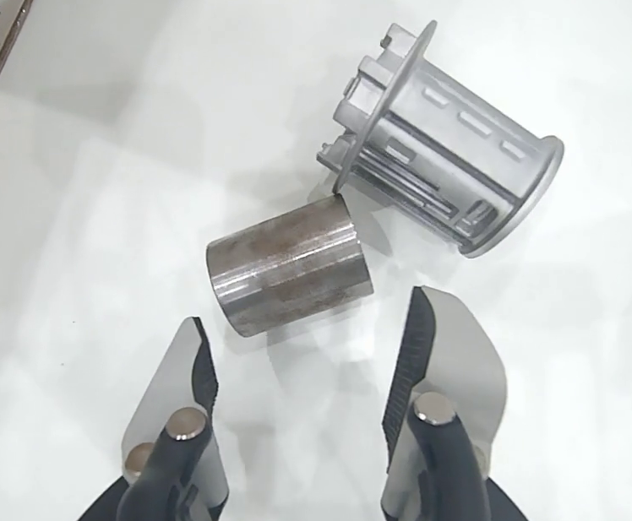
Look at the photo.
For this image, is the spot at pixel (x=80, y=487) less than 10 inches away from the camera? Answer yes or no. yes
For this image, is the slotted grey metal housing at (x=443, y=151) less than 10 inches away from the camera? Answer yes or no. yes
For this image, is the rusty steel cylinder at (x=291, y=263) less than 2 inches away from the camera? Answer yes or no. no
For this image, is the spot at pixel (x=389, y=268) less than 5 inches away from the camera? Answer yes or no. no
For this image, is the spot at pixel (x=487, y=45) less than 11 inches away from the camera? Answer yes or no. yes
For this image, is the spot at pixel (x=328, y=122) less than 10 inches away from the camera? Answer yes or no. yes
